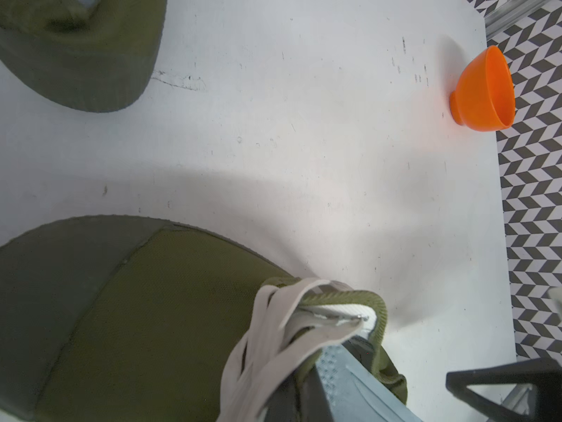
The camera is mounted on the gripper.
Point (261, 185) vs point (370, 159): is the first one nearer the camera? Yes.
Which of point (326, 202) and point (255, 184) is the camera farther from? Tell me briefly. Checking point (326, 202) against point (255, 184), the farther from the camera turns out to be point (326, 202).
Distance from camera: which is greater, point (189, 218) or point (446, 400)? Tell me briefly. When point (189, 218) and point (446, 400) are compared by camera distance, the farther is point (446, 400).
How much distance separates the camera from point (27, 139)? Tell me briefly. Point (27, 139) has a depth from the camera of 12.9 cm.
